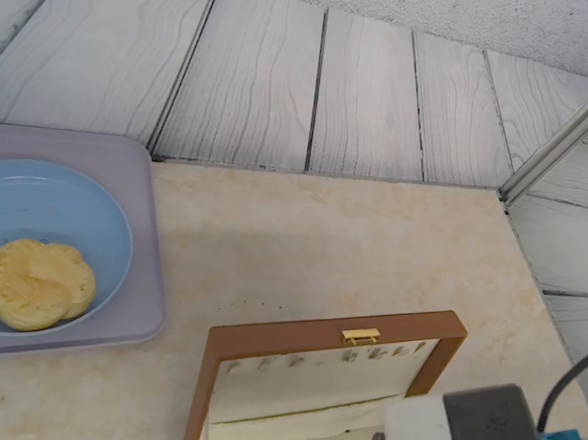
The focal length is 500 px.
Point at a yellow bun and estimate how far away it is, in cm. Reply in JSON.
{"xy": [33, 285], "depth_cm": 48.2}
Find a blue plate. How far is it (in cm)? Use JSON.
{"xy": [3, 201], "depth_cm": 53.7}
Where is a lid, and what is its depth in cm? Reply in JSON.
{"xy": [296, 387], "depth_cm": 44.1}
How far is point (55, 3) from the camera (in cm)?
50.6
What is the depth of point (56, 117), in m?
0.591
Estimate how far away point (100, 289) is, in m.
0.537
